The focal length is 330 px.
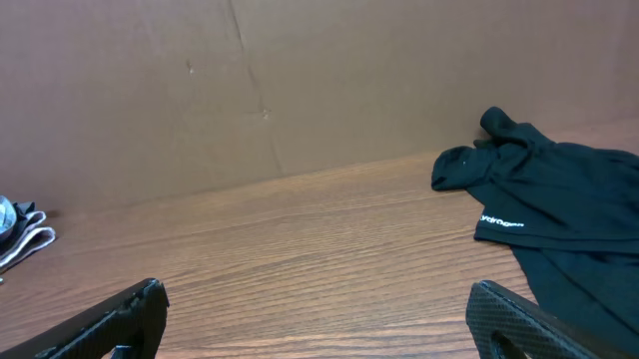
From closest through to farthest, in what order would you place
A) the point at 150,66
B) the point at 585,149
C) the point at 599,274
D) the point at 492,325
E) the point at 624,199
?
1. the point at 492,325
2. the point at 599,274
3. the point at 624,199
4. the point at 585,149
5. the point at 150,66

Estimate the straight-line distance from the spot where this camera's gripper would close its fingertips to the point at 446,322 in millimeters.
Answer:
242

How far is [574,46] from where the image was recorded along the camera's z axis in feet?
1.726

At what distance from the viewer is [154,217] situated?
23.85 inches

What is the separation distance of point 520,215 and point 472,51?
0.302 m

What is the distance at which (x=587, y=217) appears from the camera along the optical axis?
1.085ft

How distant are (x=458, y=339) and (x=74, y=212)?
786mm

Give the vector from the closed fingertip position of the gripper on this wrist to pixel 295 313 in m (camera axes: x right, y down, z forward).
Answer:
(-0.022, 0.104, 0.236)

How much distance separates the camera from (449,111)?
0.580 m

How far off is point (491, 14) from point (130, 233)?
0.705 m

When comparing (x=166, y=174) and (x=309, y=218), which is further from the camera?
(x=166, y=174)

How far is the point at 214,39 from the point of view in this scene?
531 mm

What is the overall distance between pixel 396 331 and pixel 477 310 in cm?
22.3

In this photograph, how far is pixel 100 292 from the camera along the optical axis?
43.0 cm

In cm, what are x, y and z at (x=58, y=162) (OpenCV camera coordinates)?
(-51.9, -3.2, 64.5)

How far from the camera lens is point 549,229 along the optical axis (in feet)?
1.107

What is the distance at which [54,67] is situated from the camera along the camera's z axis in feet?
1.815

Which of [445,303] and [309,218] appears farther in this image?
[309,218]

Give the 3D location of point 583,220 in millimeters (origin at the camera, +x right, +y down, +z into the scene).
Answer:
(274, 44, 329)

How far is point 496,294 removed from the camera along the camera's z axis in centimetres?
8.2

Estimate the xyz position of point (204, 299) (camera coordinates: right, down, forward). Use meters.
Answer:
(-0.132, 0.143, 0.378)

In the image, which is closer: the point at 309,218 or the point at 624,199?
the point at 624,199

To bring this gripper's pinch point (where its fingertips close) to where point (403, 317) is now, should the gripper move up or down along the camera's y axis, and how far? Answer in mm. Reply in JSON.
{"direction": "down", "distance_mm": 95}

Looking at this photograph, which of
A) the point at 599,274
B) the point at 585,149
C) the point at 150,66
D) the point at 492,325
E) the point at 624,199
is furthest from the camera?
the point at 150,66

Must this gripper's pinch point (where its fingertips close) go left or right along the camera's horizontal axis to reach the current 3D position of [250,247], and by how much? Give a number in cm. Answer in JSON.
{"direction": "left", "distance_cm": 9.3}

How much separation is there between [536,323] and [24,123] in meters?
0.815

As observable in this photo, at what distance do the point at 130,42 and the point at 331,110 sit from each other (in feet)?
1.168
